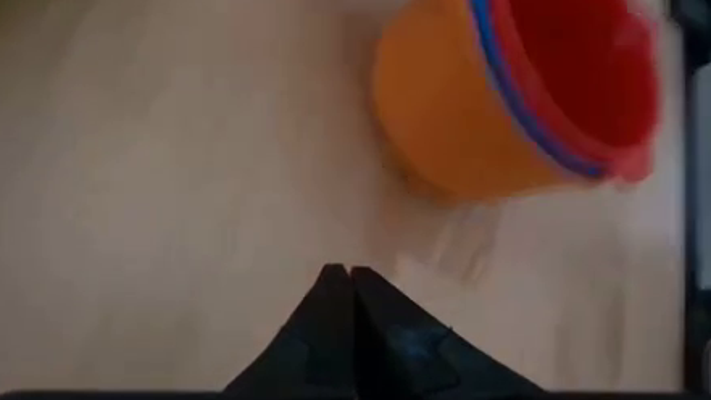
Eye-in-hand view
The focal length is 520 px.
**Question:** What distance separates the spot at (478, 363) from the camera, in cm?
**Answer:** Seen from the camera, the spot at (478, 363) lies at a depth of 6.9 centimeters.

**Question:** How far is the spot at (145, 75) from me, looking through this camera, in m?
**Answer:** The distance from the camera to the spot at (145, 75) is 0.141 meters.

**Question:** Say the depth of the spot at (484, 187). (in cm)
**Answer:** The distance between the lens and the spot at (484, 187) is 17.0 centimeters.

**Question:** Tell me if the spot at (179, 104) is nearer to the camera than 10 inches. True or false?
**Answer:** True.

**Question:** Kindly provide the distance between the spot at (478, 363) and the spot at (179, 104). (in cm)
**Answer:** The spot at (478, 363) and the spot at (179, 104) sit about 11.2 centimeters from each other.

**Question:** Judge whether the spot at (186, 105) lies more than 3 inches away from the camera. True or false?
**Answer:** True.

